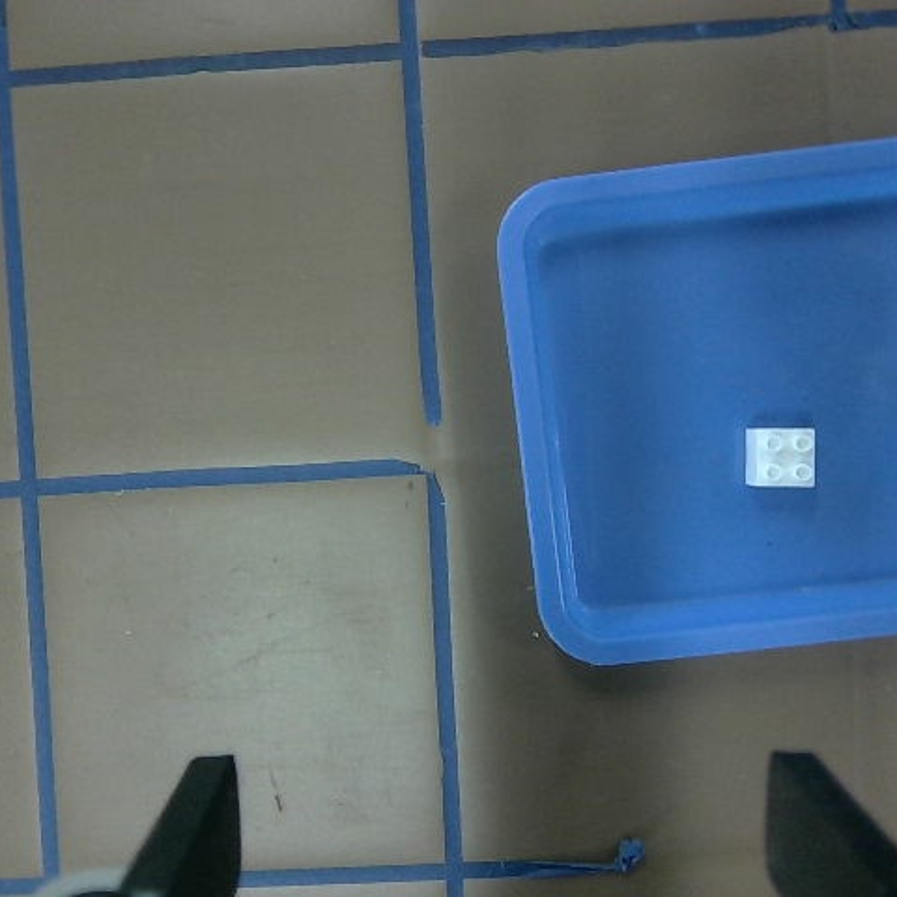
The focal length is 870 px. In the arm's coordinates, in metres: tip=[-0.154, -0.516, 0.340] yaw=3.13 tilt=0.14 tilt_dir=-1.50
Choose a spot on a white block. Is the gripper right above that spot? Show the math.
White block: pixel (782, 453)
Going straight down, the gripper lands at: (474, 564)
Offset right in the image: about 0.171 m
Offset up in the image: about 0.061 m
Image right, in the arm's axes = (cos(yaw), sin(yaw)) = (cos(3.13), sin(3.13)) = (-1.000, 0.012)
Image up, in the arm's axes = (-sin(yaw), cos(yaw)) = (-0.012, -1.000)
Move = offset right * image right + offset up * image up = 0.171 * (-1.000, 0.012) + 0.061 * (-0.012, -1.000) = (-0.172, -0.059) m
Target = tip + move = (-0.154, -0.516) + (-0.172, -0.059) = (-0.326, -0.575) m
Length of the move = sqrt((-0.172)^2 + (-0.059)^2) = 0.182 m
Lined up (within 0.02 m)? 0.182 >= 0.02, so no
